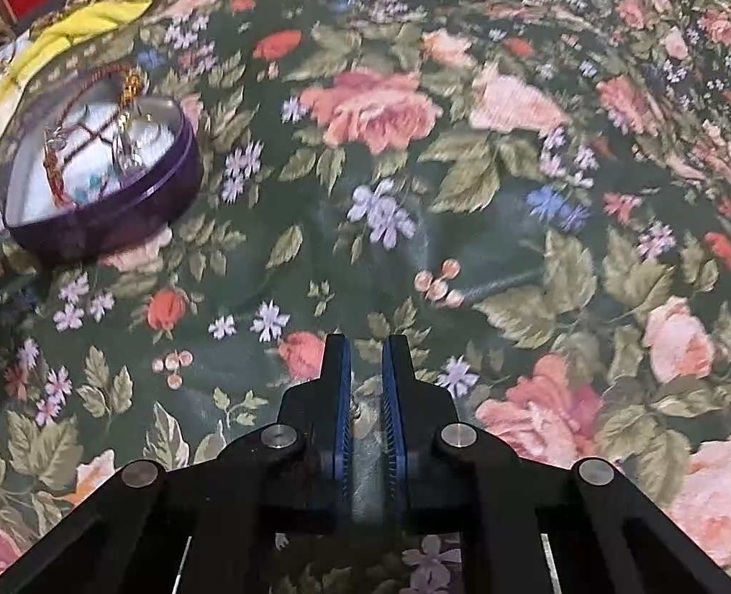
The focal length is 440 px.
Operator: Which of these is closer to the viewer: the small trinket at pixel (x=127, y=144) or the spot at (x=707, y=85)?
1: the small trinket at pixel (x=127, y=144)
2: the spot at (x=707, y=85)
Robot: 1
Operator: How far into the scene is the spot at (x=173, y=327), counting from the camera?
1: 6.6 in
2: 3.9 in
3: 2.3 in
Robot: 1
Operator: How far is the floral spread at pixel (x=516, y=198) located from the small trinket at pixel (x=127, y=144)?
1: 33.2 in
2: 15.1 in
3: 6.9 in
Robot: 3
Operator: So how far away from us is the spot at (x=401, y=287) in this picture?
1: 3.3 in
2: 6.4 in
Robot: 2
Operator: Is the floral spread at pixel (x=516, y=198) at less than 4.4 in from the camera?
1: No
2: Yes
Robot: 1
